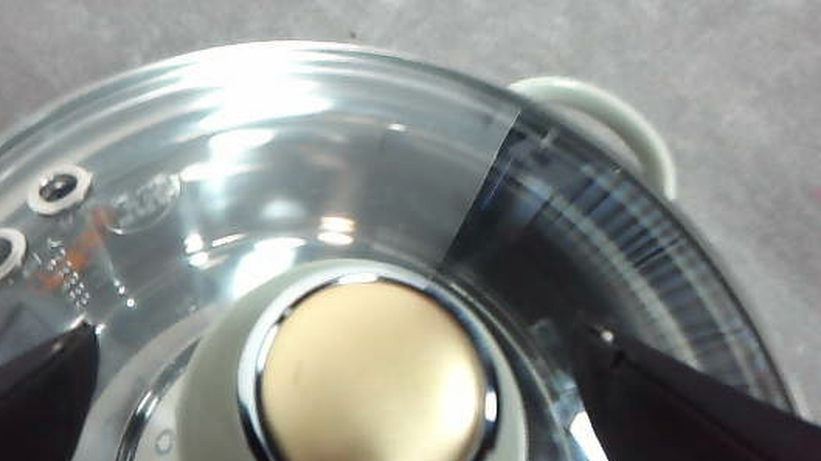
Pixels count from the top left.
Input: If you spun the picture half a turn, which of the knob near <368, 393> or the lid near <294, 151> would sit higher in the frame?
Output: the knob
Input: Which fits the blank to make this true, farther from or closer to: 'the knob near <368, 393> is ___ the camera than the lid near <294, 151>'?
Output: closer to
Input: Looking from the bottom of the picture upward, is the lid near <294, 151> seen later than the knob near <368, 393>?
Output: yes
